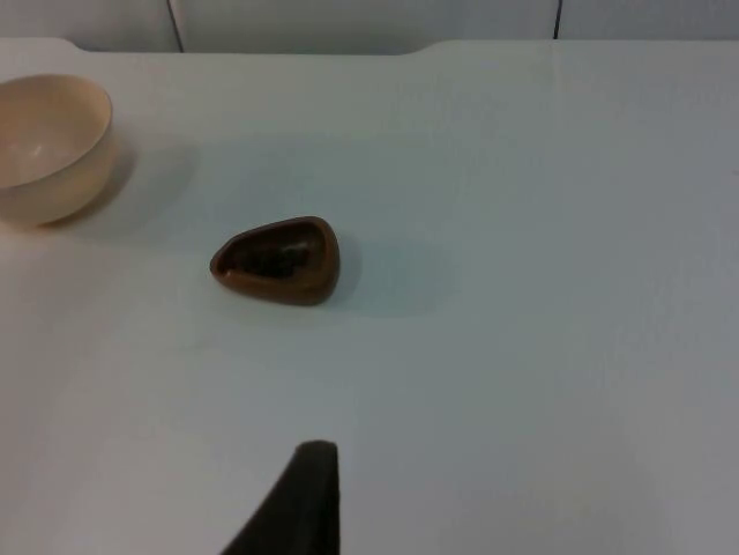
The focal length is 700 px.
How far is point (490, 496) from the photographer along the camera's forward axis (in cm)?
40.8

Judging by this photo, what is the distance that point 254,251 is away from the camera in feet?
1.686

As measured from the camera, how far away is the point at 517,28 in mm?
713

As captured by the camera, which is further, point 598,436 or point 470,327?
point 470,327

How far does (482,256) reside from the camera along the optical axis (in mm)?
533

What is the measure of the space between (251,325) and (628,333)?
0.260 metres

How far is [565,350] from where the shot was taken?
47.1cm

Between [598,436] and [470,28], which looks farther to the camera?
[470,28]

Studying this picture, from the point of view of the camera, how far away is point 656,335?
47.5cm

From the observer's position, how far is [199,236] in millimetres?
564

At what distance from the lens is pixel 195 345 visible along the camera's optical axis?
492 mm

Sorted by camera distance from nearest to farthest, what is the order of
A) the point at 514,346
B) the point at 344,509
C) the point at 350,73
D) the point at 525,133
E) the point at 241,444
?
the point at 344,509
the point at 241,444
the point at 514,346
the point at 525,133
the point at 350,73

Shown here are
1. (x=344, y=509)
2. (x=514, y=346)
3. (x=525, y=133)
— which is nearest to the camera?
(x=344, y=509)

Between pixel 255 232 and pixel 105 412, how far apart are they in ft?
0.527

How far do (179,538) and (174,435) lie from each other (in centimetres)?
6.8

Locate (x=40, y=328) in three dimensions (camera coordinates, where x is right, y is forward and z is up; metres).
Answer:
(-0.234, 0.509, -0.022)

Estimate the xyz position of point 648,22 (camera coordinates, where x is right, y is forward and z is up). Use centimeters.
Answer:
(27.4, 69.6, 26.9)

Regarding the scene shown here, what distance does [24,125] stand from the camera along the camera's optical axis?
61.6 cm

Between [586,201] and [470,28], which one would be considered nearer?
[586,201]

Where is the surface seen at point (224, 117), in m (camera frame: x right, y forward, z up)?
(-0.135, 0.668, 0.171)

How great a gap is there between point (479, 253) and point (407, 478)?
0.192m

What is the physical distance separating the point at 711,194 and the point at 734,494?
260mm

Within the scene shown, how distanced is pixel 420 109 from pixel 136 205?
0.889 ft
